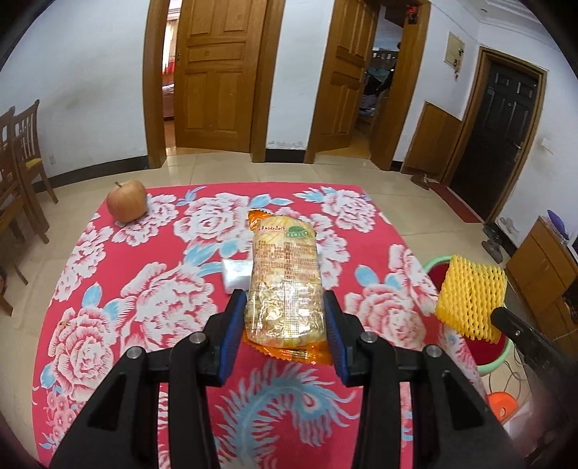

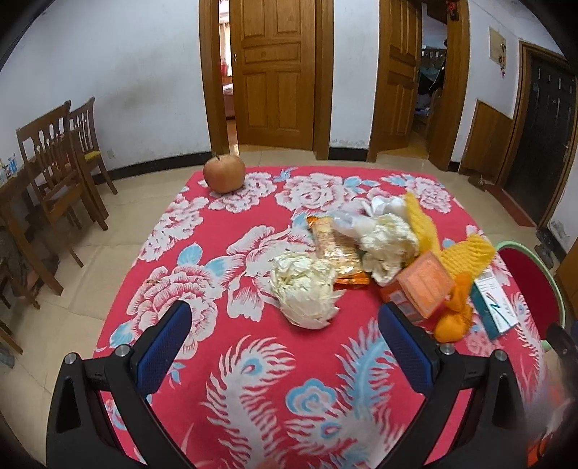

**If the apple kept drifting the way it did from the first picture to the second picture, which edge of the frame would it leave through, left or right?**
Right.

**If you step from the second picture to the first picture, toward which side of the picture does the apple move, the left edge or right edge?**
Left edge.

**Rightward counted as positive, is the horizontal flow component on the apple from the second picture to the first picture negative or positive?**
Negative.

